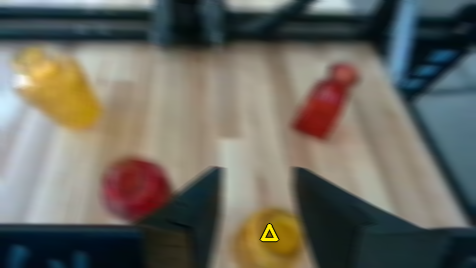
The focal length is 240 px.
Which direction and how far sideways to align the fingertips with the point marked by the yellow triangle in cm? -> Right 1.3 cm
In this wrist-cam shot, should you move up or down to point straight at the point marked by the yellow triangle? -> Down
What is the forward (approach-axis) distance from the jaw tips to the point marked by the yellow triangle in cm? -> 5.3 cm
